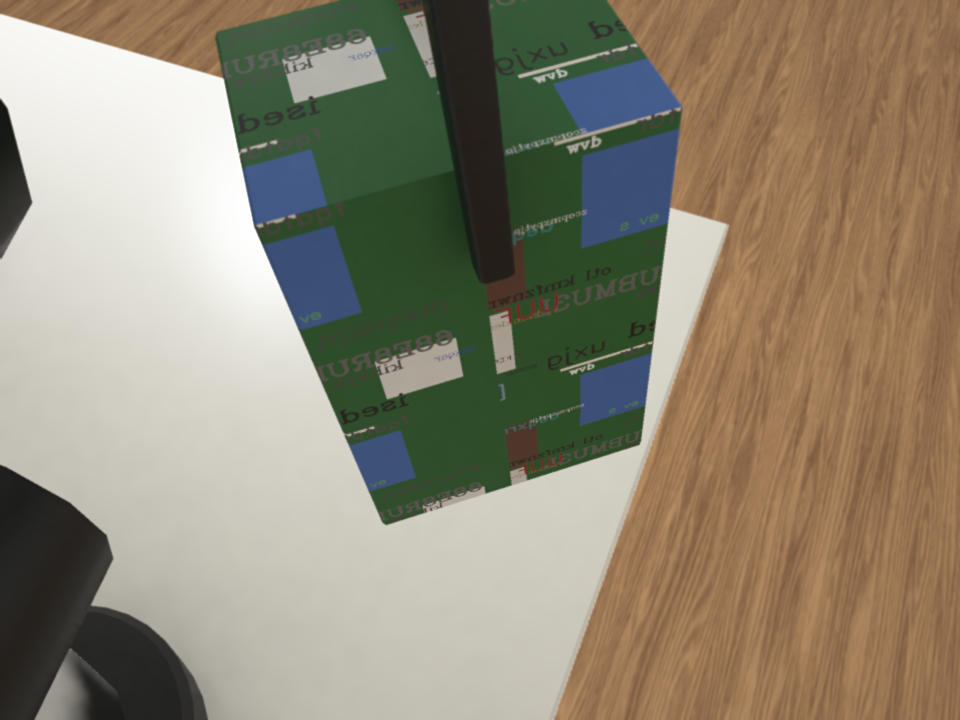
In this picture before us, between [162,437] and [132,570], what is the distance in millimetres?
79

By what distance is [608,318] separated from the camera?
19.8 cm

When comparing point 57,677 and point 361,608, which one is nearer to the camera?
point 57,677

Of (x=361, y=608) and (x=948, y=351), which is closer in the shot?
(x=361, y=608)

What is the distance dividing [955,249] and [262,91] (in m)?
1.955

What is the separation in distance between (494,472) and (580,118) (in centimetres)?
11.5

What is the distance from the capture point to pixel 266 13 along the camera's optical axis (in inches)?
90.89

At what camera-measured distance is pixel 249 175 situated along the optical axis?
15.4 cm

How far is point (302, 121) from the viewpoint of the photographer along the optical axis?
0.161 m

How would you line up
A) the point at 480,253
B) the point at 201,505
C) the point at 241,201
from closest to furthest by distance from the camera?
1. the point at 480,253
2. the point at 201,505
3. the point at 241,201

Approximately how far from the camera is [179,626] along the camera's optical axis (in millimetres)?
421

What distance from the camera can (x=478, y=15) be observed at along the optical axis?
4.79 inches

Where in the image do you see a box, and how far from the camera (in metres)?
[397,245], 0.160 metres

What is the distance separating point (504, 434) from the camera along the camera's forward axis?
0.225 m

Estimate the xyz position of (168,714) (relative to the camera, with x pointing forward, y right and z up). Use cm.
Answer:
(36.3, -13.2, -15.0)

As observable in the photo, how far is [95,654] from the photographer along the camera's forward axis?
14.87 inches

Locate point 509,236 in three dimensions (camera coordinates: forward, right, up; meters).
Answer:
(0.154, 0.005, 0.022)

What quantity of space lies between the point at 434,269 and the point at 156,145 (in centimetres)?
54.1
